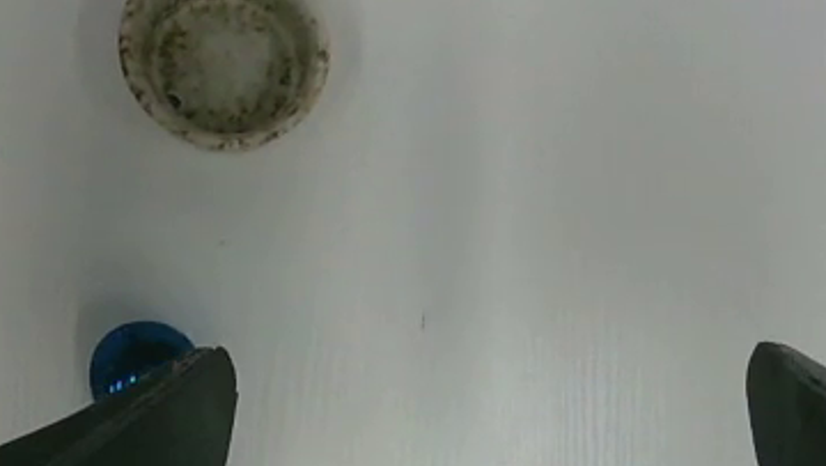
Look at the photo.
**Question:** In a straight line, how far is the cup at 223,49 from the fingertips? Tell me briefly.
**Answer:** Around 244 millimetres to the cup at 223,49.

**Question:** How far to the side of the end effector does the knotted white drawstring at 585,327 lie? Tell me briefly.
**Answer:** I can't spot any knotted white drawstring.

